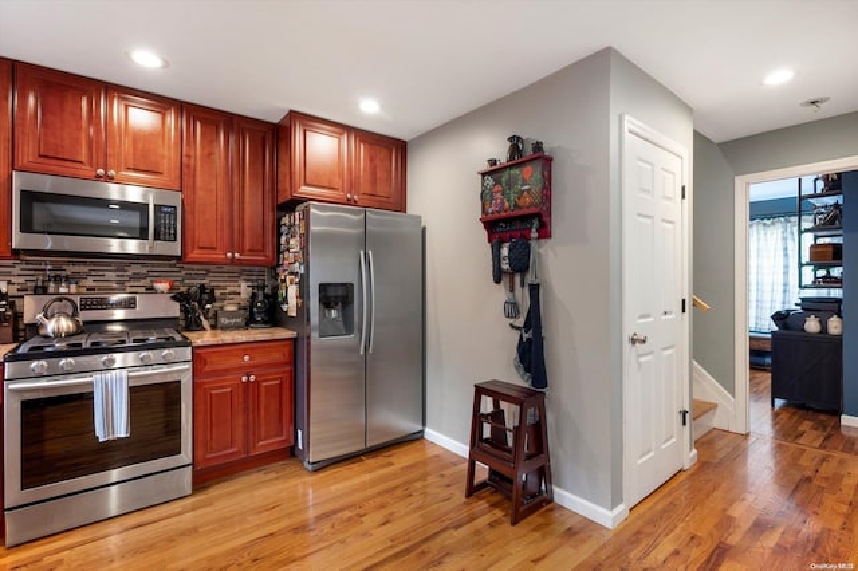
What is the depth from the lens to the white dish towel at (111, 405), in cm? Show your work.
Opposite edges: (110, 370), (112, 440)
Physical span across the line of sight ≈ 36.4 cm
Apparent span = √((112 − 110)² + (440 − 370)²) = 70 px
Focal length ≈ 430 px
Distance = focal length × physical span ÷ apparent span = 430 × 36.4 ÷ 70 = 223.6 cm
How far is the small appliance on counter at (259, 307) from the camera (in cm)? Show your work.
Opposite edges: (261, 281), (261, 327)
Physical span across the line of sight ≈ 35.0 cm
Apparent span = 327 − 281 = 46 px
Distance = focal length × physical span ÷ apparent span = 430 × 35.0 ÷ 46 = 327.2 cm
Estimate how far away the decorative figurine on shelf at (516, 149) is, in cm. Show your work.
Opposite edges: (514, 134), (513, 160)
Physical span across the line of sight ≈ 15.7 cm
Apparent span = √((514 − 513)² + (160 − 134)²) = 26 px
Distance = focal length × physical span ÷ apparent span = 430 × 15.7 ÷ 26 = 259.7 cm
